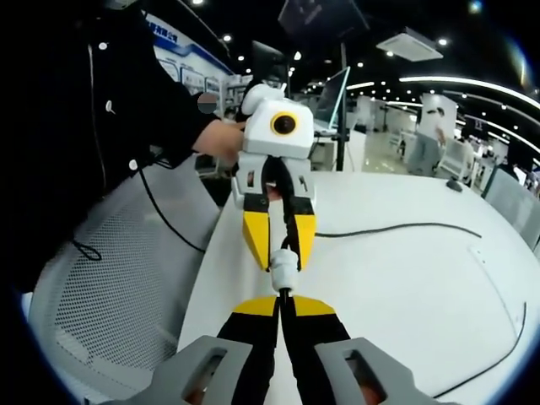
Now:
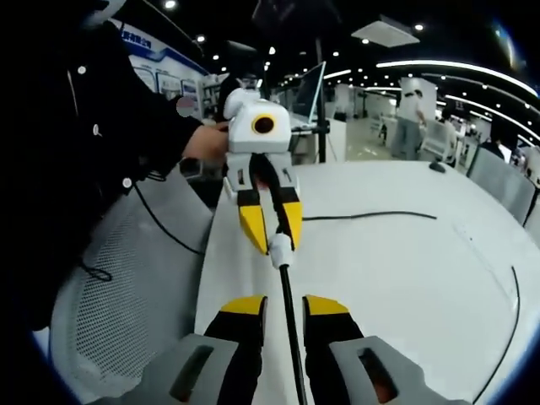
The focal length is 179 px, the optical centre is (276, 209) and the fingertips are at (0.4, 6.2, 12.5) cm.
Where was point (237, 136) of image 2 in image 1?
[253, 133]
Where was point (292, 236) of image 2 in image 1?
[300, 254]
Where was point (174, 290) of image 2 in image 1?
[167, 284]
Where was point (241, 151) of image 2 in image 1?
[256, 151]
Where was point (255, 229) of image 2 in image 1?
[257, 240]
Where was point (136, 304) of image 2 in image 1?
[127, 291]
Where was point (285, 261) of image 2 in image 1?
[288, 283]
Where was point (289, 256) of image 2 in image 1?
[293, 276]
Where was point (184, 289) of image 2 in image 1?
[180, 283]
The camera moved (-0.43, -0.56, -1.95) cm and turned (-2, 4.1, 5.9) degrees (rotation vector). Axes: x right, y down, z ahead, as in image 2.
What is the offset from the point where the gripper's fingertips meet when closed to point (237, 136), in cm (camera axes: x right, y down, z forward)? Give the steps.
In image 1: (253, 133)
Lens distortion: small
With the camera's turn undone = (253, 133) rotated by (2, -4.1, -5.9) degrees = (231, 128)
Shift in y = 128 - 136 = -8 px, too small to triangulate
Depth by eye ~ 19.0 cm
Right of the camera ~ -4.4 cm
Down from the camera ~ -8.3 cm
Offset = (right, down, depth) - fingertips = (-4.4, -8.3, 19.0) - (0.4, 6.2, 12.5) = (-4.8, -14.5, 6.5) cm
Between the fingers? no
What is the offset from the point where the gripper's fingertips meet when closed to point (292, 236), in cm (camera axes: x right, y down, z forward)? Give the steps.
In image 1: (300, 254)
Lens distortion: small
With the camera's turn undone = (300, 254) rotated by (2, -4.1, -5.9) degrees = (291, 245)
Shift in y = 245 - 236 = 9 px, too small to triangulate
Depth by eye ~ 17.5 cm
Right of the camera = (x - centre x) * depth / focal length = (292 - 276) * 17.5 / 179 = 1.6 cm
Down from the camera = (y - centre y) * depth / focal length = (236 - 209) * 17.5 / 179 = 2.6 cm
Offset = (right, down, depth) - fingertips = (1.6, 2.6, 17.5) - (0.4, 6.2, 12.5) = (1.2, -3.6, 5.0) cm
Between the fingers? no
